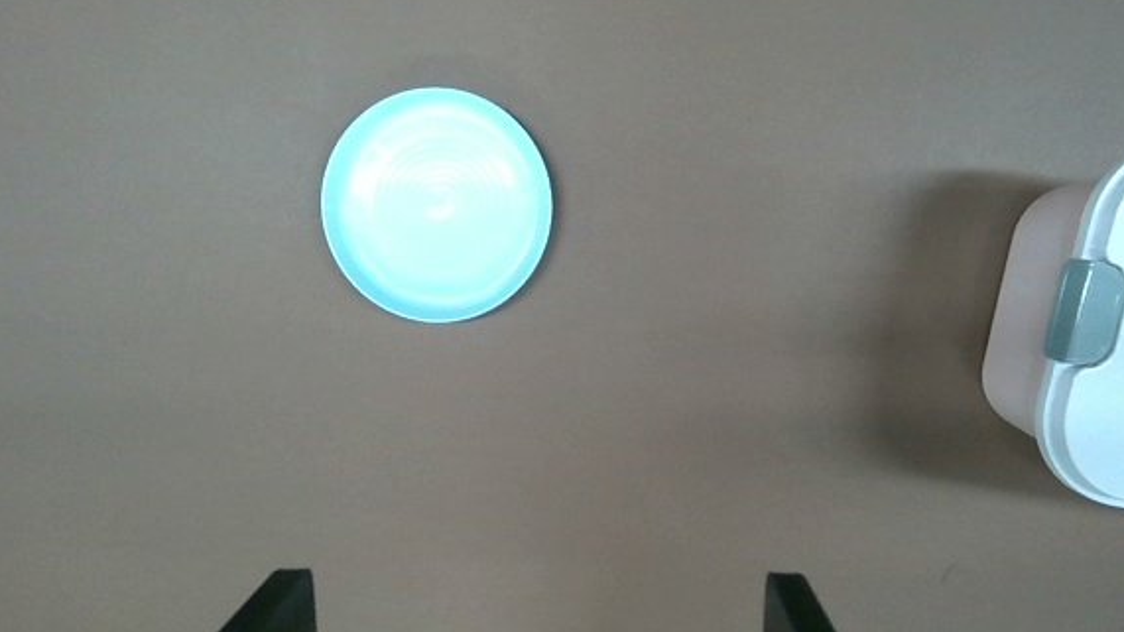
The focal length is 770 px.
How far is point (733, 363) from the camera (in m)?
0.635
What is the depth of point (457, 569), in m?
0.664
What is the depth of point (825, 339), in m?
0.631
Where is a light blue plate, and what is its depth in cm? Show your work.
Location: (437, 205)
Edges: (437, 89), (437, 321)
Span in pixels = 321 - 89 = 232 px
Real span ≈ 18.5 cm
Depth = focal length × real span / span in pixels = 770 × 18.5 / 232 = 61.4 cm
